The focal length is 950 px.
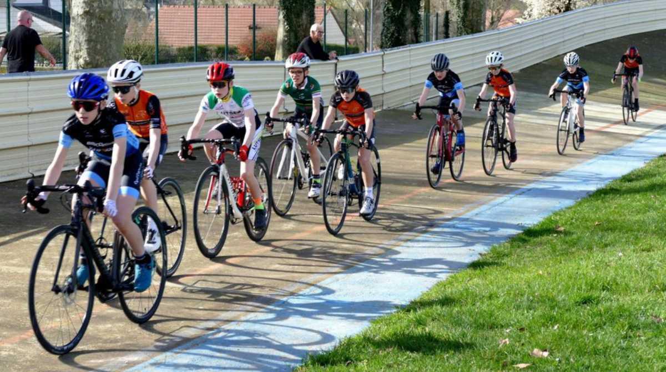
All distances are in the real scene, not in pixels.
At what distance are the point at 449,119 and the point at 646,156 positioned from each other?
18.6 ft

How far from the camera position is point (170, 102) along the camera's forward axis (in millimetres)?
16500

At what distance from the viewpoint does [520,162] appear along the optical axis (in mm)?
16891

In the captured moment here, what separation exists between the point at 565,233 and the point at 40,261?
6298mm

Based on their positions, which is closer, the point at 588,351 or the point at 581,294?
the point at 588,351

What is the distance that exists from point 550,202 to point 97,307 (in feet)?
23.7

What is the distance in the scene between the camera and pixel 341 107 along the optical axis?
11547mm

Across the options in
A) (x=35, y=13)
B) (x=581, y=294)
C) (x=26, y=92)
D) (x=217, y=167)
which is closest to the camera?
(x=581, y=294)

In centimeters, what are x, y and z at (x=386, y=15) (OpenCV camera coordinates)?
(167, -537, 2992)

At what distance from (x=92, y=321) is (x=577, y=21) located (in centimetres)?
3334

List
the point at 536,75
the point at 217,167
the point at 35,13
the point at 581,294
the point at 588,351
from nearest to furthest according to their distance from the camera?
the point at 588,351, the point at 581,294, the point at 217,167, the point at 35,13, the point at 536,75

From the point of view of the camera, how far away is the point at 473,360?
6.15 metres

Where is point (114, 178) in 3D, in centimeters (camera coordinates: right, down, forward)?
(-151, -5, 657)

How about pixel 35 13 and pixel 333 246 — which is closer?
pixel 333 246

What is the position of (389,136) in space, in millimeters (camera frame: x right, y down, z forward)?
(1164, -1020, 19625)

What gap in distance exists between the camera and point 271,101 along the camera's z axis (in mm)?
19438

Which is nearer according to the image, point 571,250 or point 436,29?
point 571,250

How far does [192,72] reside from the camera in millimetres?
17047

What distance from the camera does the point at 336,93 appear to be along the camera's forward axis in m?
11.5

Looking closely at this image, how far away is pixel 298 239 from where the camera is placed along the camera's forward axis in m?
10.4

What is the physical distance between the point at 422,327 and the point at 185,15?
34332 millimetres

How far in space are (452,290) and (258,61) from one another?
1158 centimetres

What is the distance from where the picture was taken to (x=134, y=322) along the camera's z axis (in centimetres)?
723
